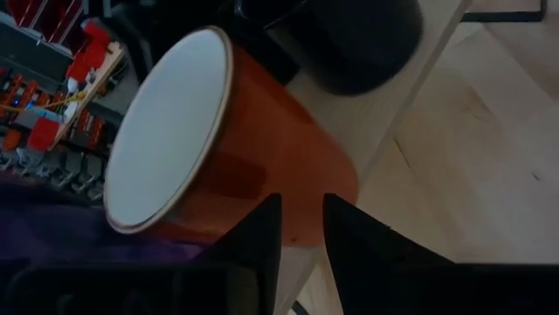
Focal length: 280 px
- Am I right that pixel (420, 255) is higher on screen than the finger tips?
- no
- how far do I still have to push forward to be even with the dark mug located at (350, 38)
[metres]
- 0.090 metres
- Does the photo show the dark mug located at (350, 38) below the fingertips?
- no
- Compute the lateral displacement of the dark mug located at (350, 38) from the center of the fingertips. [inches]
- right: 1.2 inches
